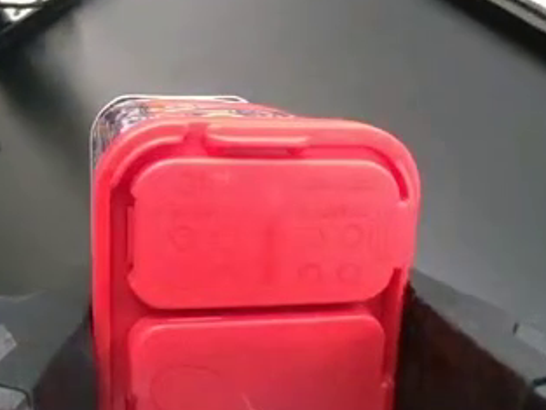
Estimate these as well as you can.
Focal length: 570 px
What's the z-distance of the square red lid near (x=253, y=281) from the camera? 7.8 cm
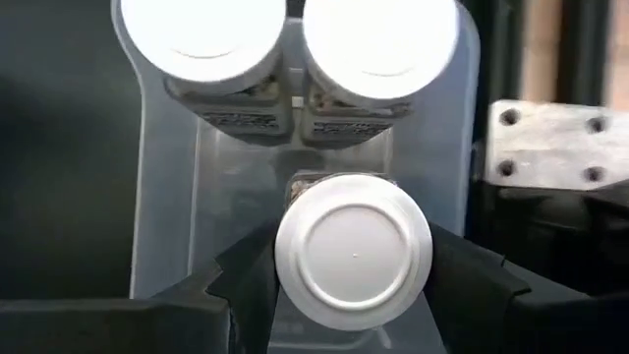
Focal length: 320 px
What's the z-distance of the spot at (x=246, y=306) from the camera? 7.0 cm
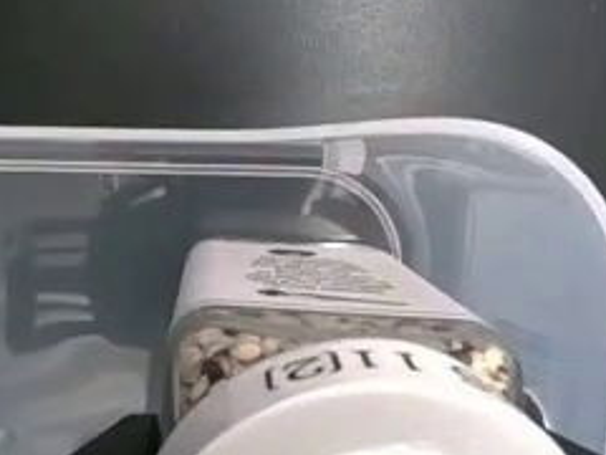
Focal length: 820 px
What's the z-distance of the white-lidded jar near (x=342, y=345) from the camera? 8.3 cm
